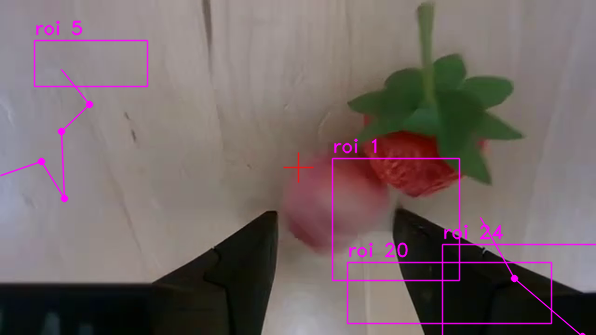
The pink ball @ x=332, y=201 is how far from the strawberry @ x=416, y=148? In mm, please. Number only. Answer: 29
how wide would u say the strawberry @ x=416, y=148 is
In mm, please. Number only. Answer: 16
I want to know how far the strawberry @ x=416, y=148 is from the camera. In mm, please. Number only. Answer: 74
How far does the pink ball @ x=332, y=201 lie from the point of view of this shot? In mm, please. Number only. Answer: 90
